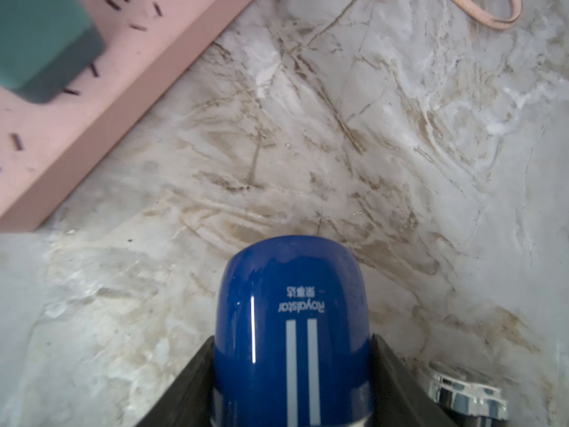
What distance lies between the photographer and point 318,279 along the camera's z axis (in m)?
0.07

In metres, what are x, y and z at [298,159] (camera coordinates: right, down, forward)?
(0.010, -0.033, 0.158)

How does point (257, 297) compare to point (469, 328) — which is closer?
point (257, 297)

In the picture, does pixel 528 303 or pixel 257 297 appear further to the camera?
pixel 528 303

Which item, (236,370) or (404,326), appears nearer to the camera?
(236,370)

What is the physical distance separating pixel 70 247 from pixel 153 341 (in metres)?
0.06

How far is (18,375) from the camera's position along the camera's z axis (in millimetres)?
117

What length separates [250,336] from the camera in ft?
0.23

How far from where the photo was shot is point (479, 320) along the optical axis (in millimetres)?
177

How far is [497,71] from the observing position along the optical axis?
209 millimetres

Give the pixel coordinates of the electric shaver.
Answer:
(291, 280)

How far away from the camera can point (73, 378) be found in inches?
4.78

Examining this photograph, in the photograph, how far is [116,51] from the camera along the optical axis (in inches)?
4.52

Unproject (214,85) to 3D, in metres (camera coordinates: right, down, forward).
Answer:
(-0.043, -0.074, 0.151)

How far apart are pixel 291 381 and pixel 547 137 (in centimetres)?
30.9

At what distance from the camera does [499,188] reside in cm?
19.5

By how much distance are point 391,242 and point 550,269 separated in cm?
16.1

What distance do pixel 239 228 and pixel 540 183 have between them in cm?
26.8
